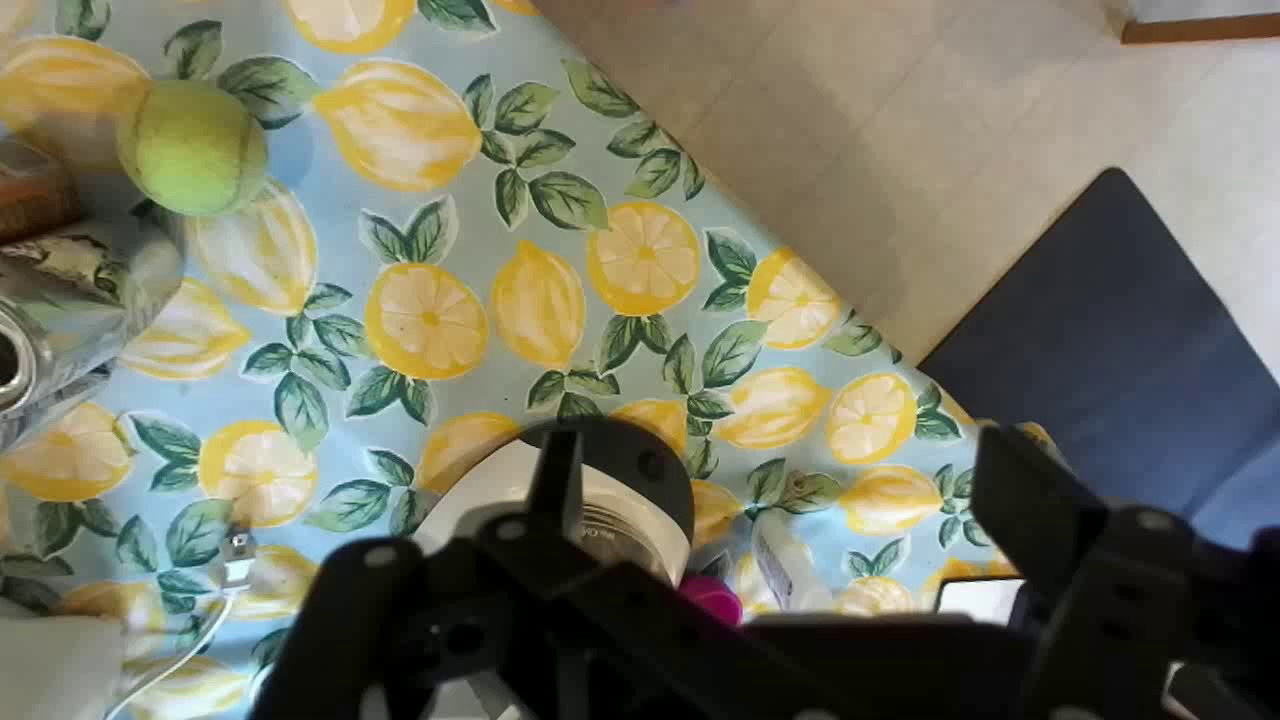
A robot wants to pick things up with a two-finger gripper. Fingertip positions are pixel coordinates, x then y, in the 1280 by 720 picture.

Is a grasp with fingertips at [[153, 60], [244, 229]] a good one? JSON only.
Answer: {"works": true}

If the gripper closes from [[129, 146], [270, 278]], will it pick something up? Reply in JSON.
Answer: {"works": false, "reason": "finger_hits_object"}

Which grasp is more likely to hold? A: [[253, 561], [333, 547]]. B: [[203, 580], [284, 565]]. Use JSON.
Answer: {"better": "B", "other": "finger_hits_object"}

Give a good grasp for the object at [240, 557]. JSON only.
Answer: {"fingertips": [[211, 573], [273, 572]]}

